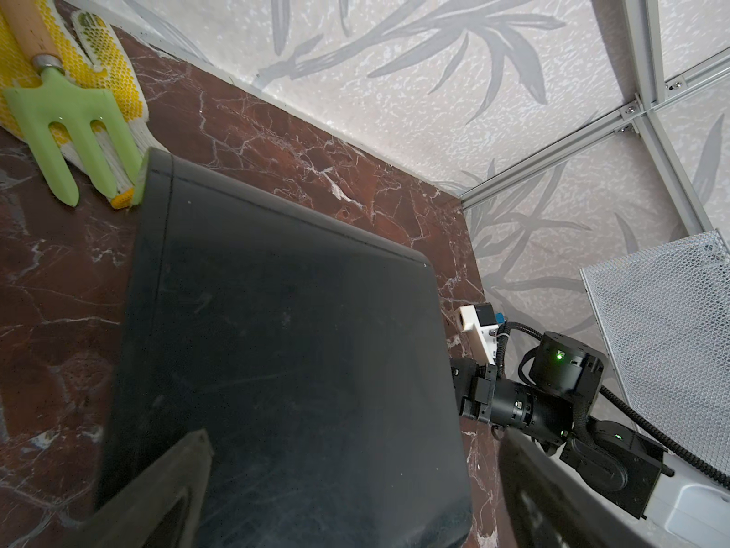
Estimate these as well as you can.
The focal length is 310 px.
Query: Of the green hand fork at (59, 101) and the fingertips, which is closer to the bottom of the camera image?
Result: The fingertips.
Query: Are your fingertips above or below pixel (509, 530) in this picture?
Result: Above.
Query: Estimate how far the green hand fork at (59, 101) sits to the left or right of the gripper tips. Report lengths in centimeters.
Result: 23.5 centimeters to the left.
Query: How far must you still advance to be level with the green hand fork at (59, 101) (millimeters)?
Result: About 217 millimeters.
